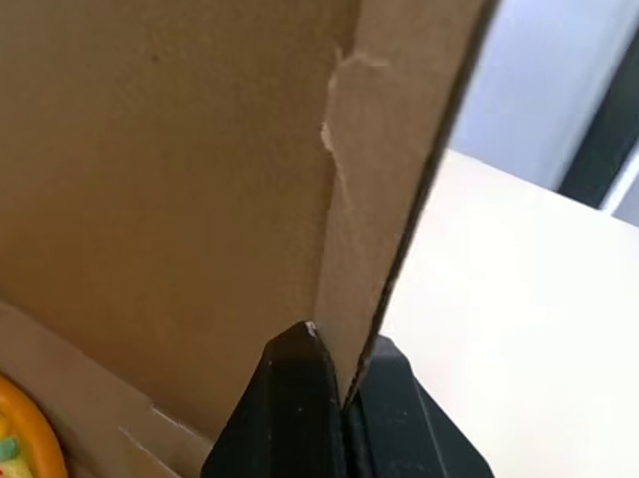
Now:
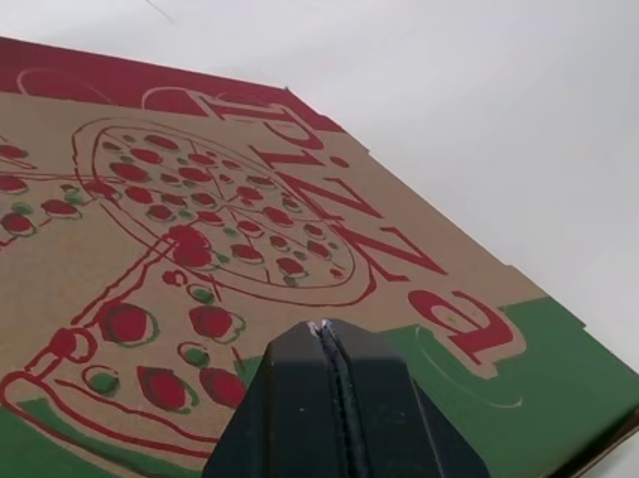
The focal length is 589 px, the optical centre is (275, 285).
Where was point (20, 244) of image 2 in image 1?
out of view
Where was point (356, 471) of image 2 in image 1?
on the gripper
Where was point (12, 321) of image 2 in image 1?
out of view
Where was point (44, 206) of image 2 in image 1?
out of view
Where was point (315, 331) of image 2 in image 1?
on the gripper
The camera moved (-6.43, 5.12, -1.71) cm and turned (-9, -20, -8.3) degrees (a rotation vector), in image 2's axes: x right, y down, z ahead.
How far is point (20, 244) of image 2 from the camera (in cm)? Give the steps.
Same point in image 1: out of view, so can't triangulate
Depth by eye ≈ 12.4 cm
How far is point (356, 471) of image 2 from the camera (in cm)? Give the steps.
Same point in image 1: it moves with the camera, so can't triangulate
Depth by eye ≈ 6.2 cm
